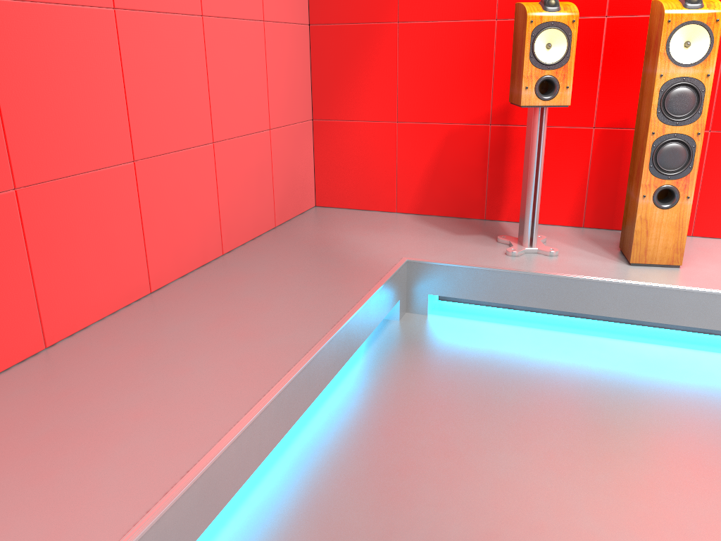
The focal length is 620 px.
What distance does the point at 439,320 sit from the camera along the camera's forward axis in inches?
107

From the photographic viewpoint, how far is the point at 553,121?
3.08 m

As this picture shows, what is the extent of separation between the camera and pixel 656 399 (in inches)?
82.4

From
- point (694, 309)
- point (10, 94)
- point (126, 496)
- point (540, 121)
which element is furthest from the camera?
point (540, 121)

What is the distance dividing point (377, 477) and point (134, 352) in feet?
2.69

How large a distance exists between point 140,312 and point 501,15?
216cm

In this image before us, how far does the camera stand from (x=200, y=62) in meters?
2.50

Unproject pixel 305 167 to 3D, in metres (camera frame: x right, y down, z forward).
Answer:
(-0.31, -0.58, 3.52)

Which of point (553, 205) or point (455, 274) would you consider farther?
point (553, 205)

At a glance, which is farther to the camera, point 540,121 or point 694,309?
point 540,121

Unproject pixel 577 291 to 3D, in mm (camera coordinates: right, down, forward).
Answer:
(869, 83, 2506)

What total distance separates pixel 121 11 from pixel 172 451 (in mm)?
1476

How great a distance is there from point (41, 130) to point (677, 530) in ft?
6.64

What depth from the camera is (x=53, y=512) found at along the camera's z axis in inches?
48.8

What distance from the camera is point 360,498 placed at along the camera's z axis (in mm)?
1641

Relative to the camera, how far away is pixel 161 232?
2391 mm

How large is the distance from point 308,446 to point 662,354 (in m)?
1.44

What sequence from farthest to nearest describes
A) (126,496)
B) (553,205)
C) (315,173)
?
(315,173), (553,205), (126,496)

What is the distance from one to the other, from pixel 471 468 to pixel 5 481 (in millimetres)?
1156

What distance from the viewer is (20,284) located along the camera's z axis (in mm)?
1818

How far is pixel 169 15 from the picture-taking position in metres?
2.30

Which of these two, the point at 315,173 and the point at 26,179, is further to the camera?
the point at 315,173

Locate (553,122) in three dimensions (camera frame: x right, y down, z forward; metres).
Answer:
(0.95, -0.73, 3.08)
